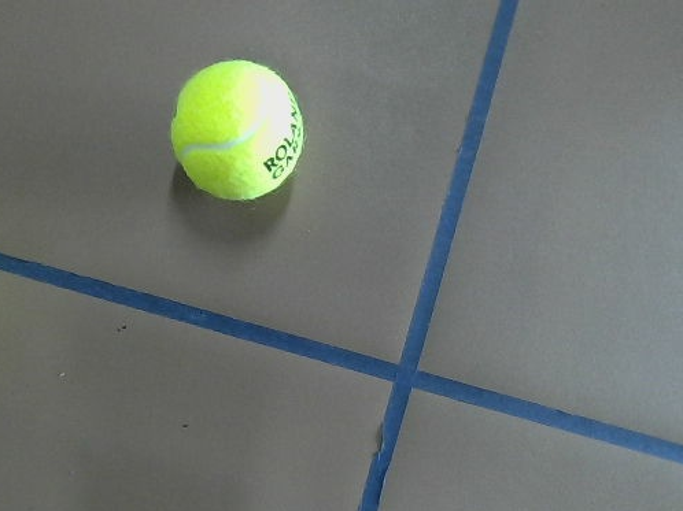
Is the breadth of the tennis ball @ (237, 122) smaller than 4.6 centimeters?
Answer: No.
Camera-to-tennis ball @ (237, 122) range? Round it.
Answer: 30 centimeters.
